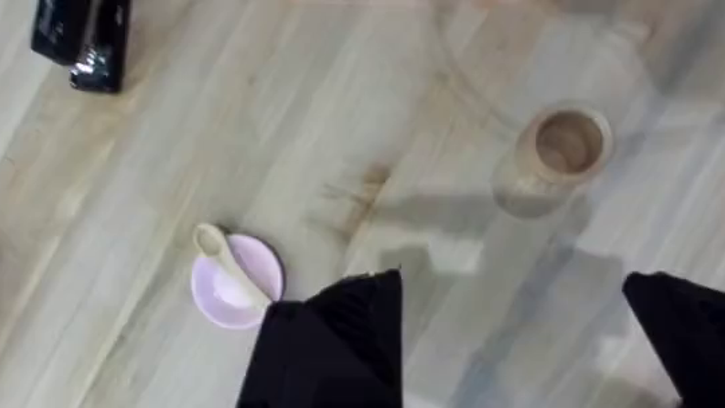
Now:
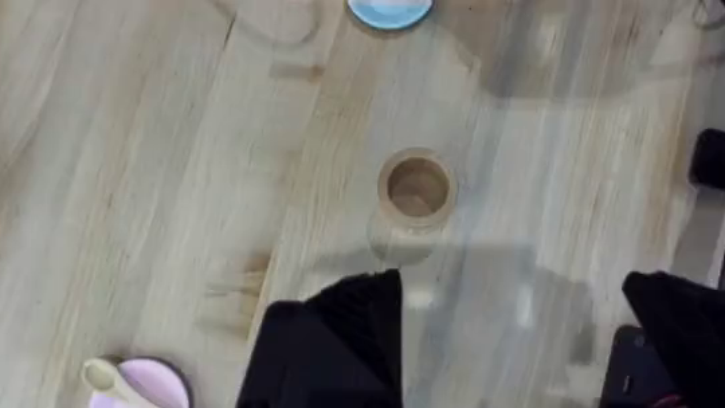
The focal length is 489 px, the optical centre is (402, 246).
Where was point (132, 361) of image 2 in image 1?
[239, 236]
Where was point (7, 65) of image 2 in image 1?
out of view
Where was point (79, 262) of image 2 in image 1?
[212, 130]
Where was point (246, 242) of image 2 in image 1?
[371, 152]
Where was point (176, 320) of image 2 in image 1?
[287, 209]
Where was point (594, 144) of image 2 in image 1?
out of view
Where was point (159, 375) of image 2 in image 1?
[260, 254]
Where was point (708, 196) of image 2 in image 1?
out of view
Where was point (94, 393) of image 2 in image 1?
[200, 255]
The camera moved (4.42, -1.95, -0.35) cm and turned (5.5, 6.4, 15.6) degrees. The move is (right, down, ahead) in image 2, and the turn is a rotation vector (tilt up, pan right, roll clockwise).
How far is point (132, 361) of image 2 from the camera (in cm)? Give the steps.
In image 1: (239, 236)
Lens distortion: small
Corrected for the turn = (239, 236) rotated by (-5.5, -6.4, -15.6) degrees = (185, 337)
Shift in x = 185 − 132 = 53 px
Pixels from centre = 185 − 402 = -217 px
Depth = (focal length × move right − pixels from centre × move ahead) / shift = (489 × 4.42 − (-217) × (-0.35)) / 53 = (2161.38 − 75.95) / 53 = 2085.43 / 53 = 39.3 cm
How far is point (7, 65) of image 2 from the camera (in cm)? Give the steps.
In image 1: out of view, so can't triangulate
Estimated depth ≈ 42.4 cm
